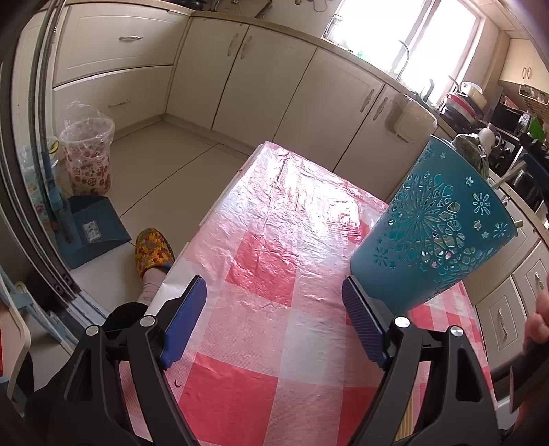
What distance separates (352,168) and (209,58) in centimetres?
100.2

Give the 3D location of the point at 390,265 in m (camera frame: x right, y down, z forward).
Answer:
(0.104, 0.038, 0.163)

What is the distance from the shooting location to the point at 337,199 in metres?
0.31

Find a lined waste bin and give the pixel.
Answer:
(88, 154)

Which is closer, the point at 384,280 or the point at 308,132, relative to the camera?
the point at 384,280

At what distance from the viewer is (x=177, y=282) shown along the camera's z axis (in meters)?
0.13

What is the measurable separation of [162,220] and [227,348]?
2.240 ft

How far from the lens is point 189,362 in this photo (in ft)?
0.31

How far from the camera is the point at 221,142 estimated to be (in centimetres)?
116.8

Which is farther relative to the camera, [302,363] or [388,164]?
[388,164]

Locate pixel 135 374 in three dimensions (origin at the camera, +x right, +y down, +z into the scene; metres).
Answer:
(-0.042, 0.047, 0.041)

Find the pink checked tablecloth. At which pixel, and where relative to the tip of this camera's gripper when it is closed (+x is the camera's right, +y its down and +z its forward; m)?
[268, 240], offset (-0.004, -0.018, 0.061)

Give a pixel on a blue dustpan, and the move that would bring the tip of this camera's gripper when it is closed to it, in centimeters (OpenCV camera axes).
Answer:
[93,230], offset (-57.6, -1.0, 36.4)

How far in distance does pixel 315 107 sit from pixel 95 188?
3.382 ft

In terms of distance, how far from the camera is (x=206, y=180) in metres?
0.93

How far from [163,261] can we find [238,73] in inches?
38.07

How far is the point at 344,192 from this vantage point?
1.088ft

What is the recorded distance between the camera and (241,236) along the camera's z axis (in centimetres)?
18.1

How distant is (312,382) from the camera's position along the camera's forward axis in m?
0.11

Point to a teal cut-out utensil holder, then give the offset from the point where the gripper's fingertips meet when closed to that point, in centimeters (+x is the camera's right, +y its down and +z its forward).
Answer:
(436, 223), offset (12.2, -3.4, -0.8)

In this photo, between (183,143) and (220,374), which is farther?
(183,143)
